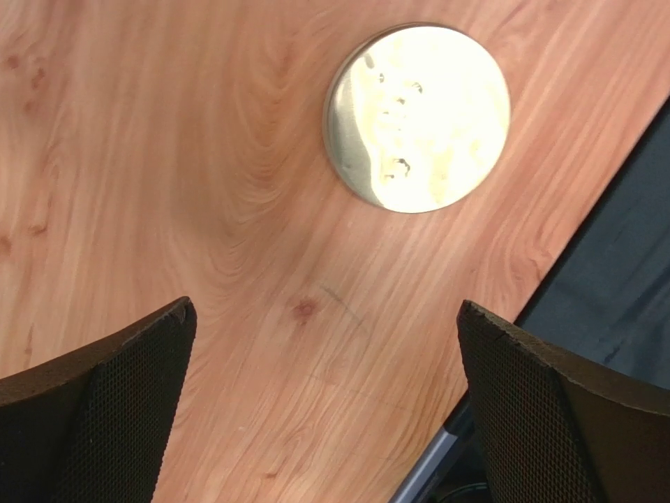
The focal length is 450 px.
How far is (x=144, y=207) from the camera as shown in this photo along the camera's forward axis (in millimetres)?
223

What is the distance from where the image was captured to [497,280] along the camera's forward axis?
9.98 inches

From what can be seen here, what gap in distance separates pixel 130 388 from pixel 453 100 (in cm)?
17.0

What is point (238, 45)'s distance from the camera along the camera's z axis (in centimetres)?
19.7

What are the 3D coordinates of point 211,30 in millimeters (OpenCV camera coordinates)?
(-53, -95, 194)

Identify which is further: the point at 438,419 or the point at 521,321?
the point at 438,419

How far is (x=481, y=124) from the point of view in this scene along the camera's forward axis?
0.671ft

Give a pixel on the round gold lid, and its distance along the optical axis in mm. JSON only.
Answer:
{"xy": [417, 117], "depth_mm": 202}

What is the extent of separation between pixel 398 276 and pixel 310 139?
0.287 feet

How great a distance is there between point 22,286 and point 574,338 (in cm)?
31.2

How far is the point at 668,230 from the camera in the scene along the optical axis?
24.5cm

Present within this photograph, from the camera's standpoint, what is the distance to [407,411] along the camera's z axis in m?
0.288

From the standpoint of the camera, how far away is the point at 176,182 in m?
0.219

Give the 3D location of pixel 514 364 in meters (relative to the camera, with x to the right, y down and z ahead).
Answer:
(0.041, 0.026, 0.105)

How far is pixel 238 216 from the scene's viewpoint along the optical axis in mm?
228

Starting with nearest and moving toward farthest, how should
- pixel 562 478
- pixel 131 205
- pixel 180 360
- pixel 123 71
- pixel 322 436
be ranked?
pixel 562 478 < pixel 180 360 < pixel 123 71 < pixel 131 205 < pixel 322 436

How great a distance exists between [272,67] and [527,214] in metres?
0.148

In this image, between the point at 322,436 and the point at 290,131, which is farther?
the point at 322,436
